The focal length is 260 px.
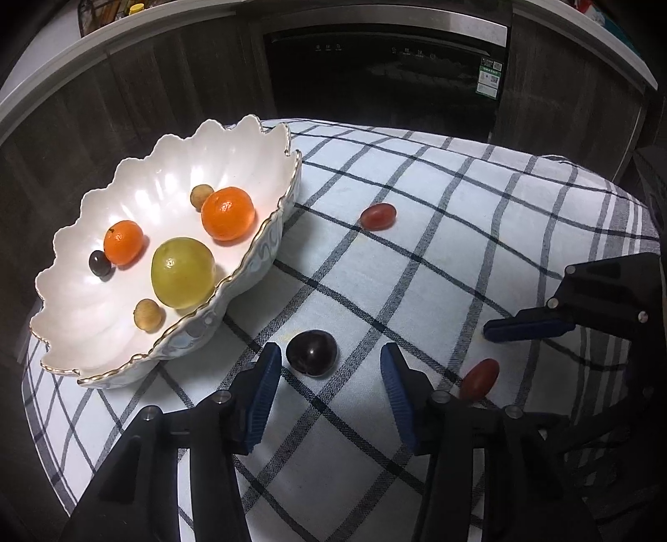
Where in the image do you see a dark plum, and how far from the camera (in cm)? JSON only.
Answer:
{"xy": [312, 353], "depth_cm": 12.8}

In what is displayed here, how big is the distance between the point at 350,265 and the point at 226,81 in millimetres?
658

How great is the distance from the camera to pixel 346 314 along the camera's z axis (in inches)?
6.38

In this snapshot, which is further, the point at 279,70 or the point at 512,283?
the point at 279,70

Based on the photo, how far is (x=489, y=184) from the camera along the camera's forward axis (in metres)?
0.211

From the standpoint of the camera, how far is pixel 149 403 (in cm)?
13.2

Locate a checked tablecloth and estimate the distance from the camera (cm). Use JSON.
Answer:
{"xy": [417, 259], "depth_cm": 18.0}

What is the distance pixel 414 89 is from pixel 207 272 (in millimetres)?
575

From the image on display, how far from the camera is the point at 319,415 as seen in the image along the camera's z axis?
0.129 metres

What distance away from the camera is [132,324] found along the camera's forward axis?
161mm

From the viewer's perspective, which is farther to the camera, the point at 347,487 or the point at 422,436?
the point at 347,487

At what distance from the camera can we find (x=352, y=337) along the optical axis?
0.502 feet

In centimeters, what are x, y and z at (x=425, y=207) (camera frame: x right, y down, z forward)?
(8.4, -6.7, 20.8)

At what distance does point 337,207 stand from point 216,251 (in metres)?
0.110

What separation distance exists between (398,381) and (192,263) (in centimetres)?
13.3

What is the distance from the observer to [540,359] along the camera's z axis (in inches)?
4.89

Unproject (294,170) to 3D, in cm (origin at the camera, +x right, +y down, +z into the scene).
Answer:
(-2.1, -6.7, 14.1)

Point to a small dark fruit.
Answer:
[100, 263]

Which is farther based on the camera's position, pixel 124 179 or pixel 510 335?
pixel 124 179

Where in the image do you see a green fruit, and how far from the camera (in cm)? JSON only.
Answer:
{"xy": [184, 279], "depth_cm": 13.9}

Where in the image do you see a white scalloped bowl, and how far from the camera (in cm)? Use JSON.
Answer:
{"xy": [234, 138], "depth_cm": 22.6}

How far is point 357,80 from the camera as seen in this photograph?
0.465 m
